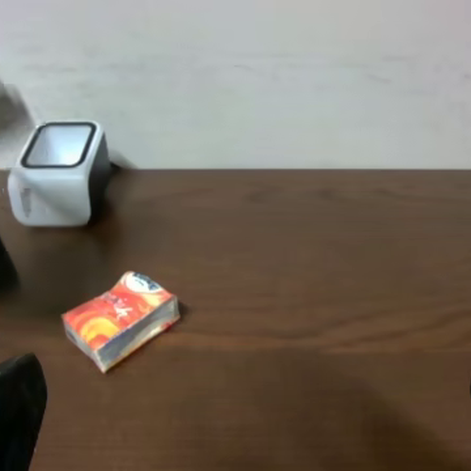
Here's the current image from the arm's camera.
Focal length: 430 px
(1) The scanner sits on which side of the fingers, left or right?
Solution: Left
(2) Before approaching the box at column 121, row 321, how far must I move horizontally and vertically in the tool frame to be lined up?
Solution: 9.4 centimetres left, then 11.1 centimetres down
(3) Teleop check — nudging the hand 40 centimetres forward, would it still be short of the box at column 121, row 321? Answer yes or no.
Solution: No
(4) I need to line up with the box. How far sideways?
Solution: 9.4 centimetres left
